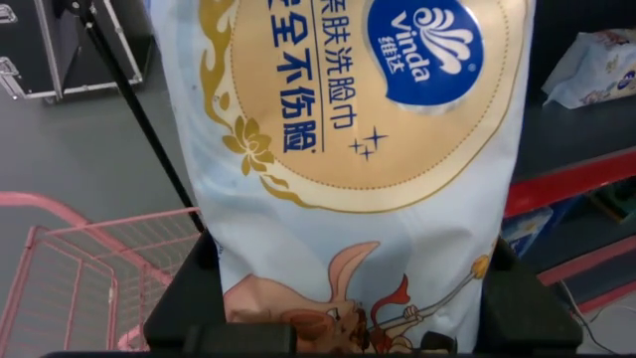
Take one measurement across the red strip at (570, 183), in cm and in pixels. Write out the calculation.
Real span: about 3.7 cm
Edges: (566, 169), (574, 195)
Span in the image = sqrt((574 - 566)^2 + (195 - 169)^2) = 27 px
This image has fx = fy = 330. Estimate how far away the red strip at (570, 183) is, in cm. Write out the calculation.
Depth = focal length * real span / span in the image = 330 * 3.7 / 27 = 45.2 cm
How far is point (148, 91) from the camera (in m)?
2.308
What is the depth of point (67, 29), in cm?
62.0
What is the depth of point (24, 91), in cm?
203.4
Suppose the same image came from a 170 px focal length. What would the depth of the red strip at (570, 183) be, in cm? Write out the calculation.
Depth = focal length * real span / span in the image = 170 * 3.7 / 27 = 23.3 cm
